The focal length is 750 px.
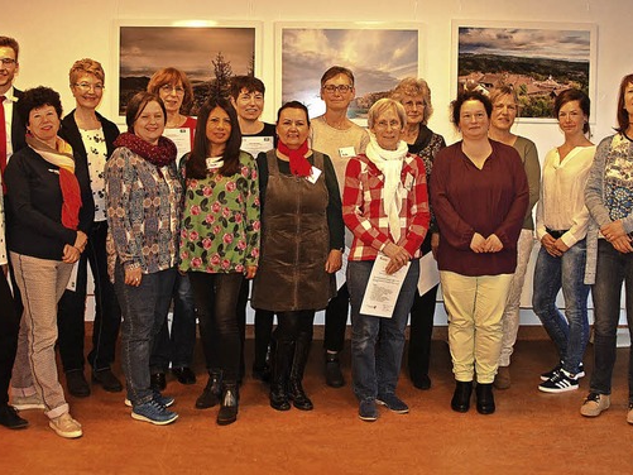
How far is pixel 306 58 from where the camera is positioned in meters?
5.48

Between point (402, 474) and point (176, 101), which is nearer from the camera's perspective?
point (402, 474)

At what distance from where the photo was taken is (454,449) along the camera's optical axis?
3378 millimetres

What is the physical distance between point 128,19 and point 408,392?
3304 mm

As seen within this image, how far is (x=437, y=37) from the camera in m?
5.49

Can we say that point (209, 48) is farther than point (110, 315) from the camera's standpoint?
Yes

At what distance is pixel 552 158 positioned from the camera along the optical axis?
4.20 m

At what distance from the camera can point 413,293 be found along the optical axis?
382 centimetres

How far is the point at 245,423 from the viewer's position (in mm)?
3677

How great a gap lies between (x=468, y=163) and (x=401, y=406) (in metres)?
1.29

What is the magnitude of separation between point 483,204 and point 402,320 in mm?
709

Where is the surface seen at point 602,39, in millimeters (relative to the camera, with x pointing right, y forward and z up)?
(2120, 5521, 1468)

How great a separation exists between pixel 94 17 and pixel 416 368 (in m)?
3.40

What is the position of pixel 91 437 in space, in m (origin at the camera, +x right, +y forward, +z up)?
(-1.05, 3.49, -0.93)

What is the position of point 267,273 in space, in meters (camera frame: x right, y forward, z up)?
(-0.24, 3.73, -0.18)

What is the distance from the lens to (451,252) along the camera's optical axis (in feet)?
12.2

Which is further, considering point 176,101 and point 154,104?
point 176,101

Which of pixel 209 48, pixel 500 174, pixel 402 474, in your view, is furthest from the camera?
pixel 209 48

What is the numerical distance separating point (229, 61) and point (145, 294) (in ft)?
8.19

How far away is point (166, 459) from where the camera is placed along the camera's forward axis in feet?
10.6

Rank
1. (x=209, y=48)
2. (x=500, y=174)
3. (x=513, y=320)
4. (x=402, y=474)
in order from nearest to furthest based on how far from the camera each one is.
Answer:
(x=402, y=474), (x=500, y=174), (x=513, y=320), (x=209, y=48)

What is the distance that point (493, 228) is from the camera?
368 centimetres

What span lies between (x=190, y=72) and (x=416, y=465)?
340 centimetres
